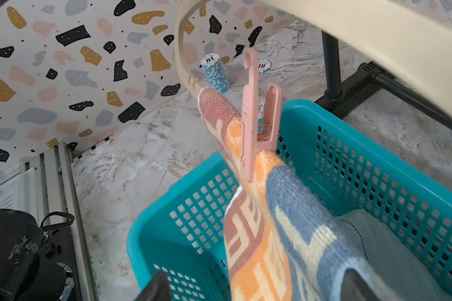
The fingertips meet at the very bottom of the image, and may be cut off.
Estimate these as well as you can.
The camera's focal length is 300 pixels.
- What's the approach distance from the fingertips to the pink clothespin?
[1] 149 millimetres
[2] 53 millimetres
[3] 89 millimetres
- 3
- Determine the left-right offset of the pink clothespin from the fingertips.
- Right: 3 millimetres
